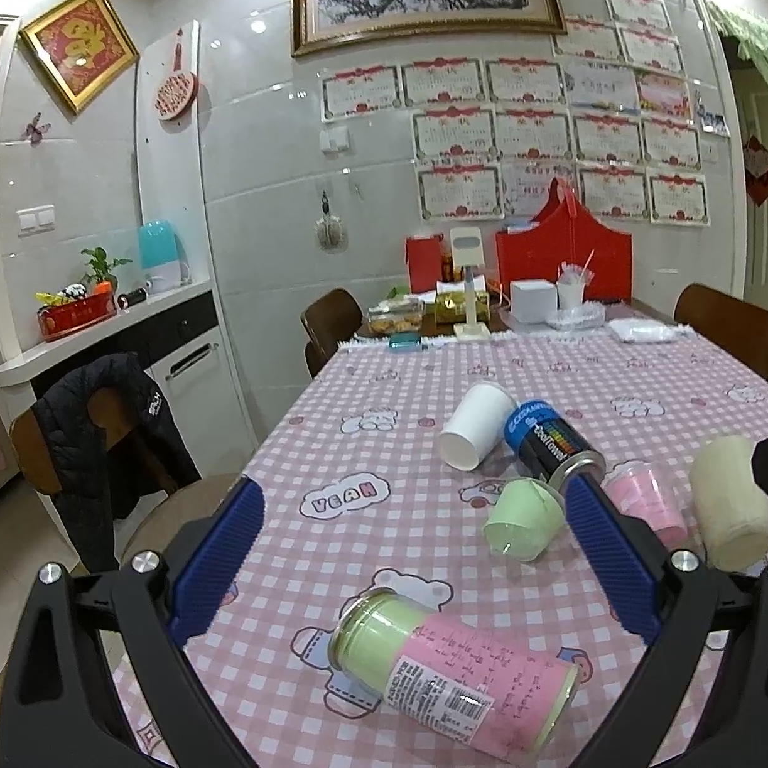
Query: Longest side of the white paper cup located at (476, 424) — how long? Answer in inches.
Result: 4.1 inches
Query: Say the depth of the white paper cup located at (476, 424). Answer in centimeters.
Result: 39.7 centimeters
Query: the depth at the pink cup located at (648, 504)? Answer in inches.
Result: 9.7 inches
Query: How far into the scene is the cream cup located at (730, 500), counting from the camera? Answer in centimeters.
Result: 21.2 centimeters
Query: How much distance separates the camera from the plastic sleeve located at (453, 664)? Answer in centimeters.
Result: 15.0 centimeters
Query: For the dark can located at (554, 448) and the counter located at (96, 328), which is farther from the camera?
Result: the counter
